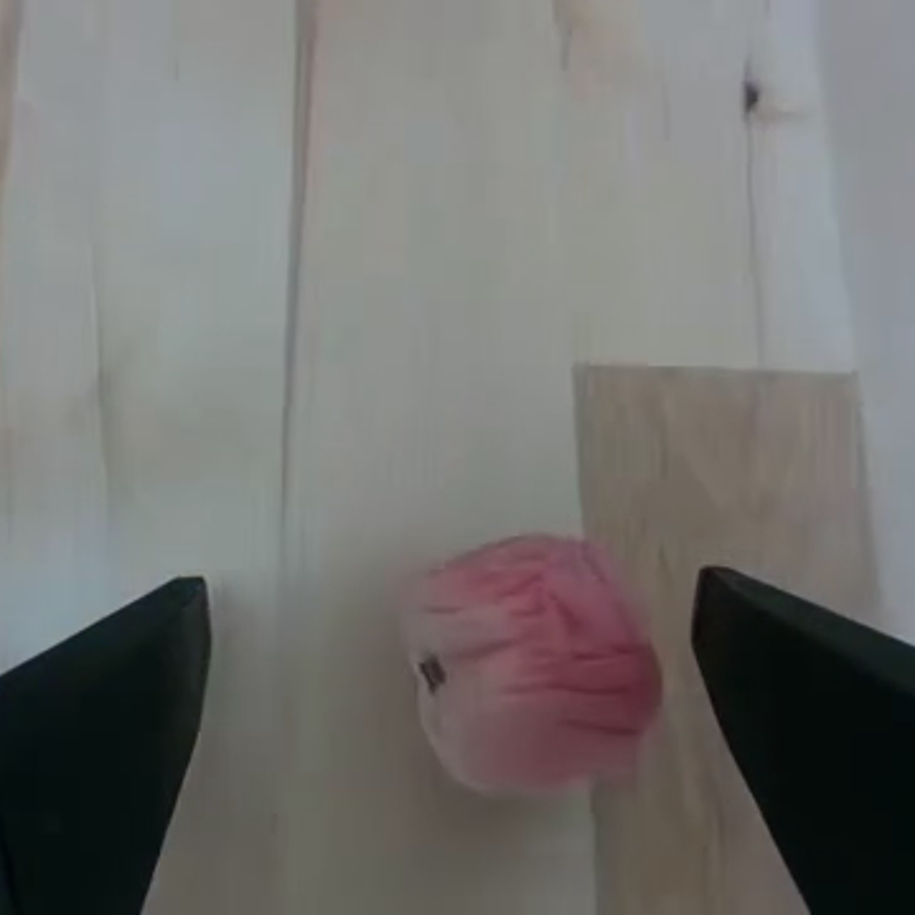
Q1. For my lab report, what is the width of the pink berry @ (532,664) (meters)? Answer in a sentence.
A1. The estimated width of the pink berry @ (532,664) is 0.028 meters.

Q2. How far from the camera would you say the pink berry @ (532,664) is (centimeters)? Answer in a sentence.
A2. Measured from the camera, the pink berry @ (532,664) is 9.4 centimeters away.

